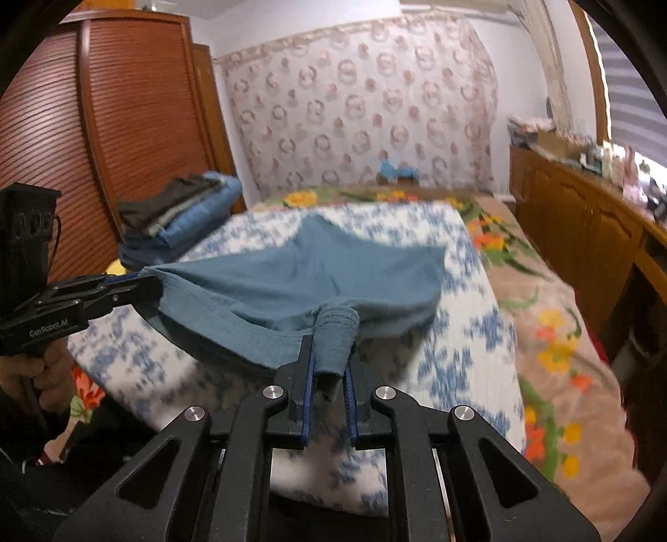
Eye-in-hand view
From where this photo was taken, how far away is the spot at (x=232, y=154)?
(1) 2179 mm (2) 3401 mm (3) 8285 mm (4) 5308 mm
1
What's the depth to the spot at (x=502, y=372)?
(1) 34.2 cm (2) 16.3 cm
2
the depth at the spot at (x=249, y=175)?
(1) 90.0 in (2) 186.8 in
1
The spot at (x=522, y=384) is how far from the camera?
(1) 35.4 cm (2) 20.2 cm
1
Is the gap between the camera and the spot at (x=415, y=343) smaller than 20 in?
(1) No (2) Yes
2
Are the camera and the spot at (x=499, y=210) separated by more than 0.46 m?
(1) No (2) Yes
2
